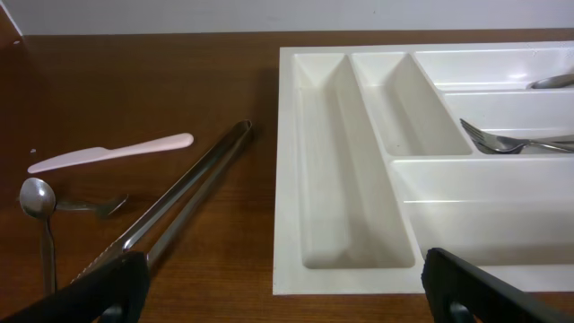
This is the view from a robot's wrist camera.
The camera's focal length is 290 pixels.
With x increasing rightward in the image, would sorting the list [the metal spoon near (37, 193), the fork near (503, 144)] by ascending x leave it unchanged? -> Yes.
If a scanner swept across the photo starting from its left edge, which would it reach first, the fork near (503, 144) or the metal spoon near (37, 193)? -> The metal spoon.
